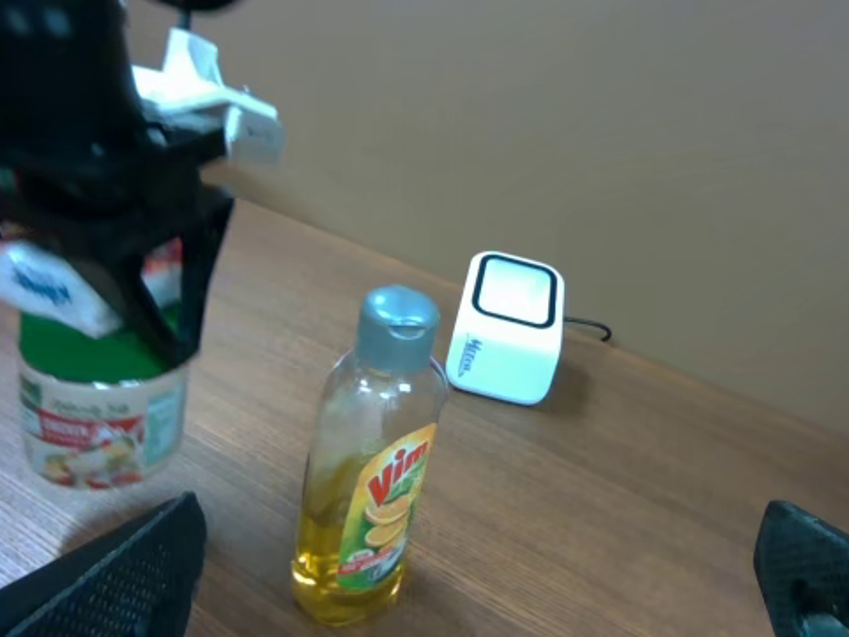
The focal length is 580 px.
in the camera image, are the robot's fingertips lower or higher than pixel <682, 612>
higher
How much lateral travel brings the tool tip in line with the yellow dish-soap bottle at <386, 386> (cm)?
3.8 centimeters to the left
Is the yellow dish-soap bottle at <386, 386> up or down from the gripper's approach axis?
down
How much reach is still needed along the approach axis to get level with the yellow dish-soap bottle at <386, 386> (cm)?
12.2 centimeters
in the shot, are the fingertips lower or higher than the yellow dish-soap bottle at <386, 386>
lower
